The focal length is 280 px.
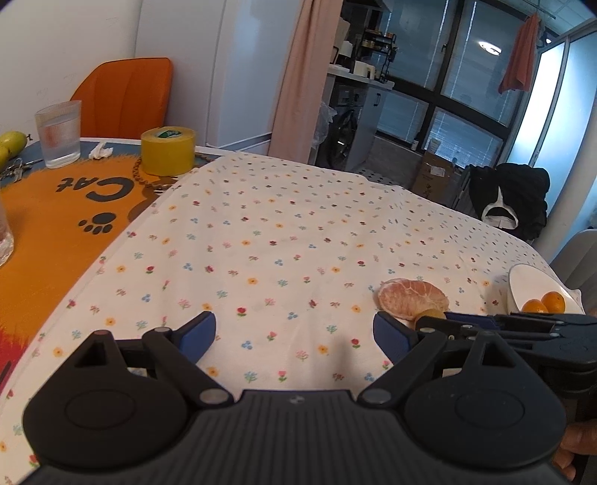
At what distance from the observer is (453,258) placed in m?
0.31

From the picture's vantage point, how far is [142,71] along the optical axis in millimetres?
700

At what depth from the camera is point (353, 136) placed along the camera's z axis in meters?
1.93

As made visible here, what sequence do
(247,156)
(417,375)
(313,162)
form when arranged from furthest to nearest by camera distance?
(313,162) > (247,156) > (417,375)

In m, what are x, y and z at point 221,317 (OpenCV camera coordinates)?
(-0.053, 0.048, 0.187)

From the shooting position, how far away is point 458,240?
1.186 feet

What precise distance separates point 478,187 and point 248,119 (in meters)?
0.98

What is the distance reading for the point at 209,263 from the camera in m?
0.22

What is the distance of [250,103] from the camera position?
0.87 metres

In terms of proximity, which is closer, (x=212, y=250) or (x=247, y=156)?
(x=212, y=250)

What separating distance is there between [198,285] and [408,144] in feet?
9.06

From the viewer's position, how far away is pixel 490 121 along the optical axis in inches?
74.94

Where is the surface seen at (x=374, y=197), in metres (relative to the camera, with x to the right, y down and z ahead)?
(0.115, -0.075, 0.390)

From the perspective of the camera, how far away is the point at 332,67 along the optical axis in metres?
1.24

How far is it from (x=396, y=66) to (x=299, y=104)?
75.38 inches

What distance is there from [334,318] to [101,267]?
193mm

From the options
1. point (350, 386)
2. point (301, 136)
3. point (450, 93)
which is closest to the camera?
point (350, 386)

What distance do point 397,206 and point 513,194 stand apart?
0.95m

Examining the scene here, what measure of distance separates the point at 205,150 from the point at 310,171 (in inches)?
7.12

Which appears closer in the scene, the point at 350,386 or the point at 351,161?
the point at 350,386

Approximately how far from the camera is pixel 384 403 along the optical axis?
0.06 metres

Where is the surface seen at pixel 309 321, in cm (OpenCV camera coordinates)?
(1.0, 5.3, 20.1)

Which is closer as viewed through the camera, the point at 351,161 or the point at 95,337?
the point at 95,337
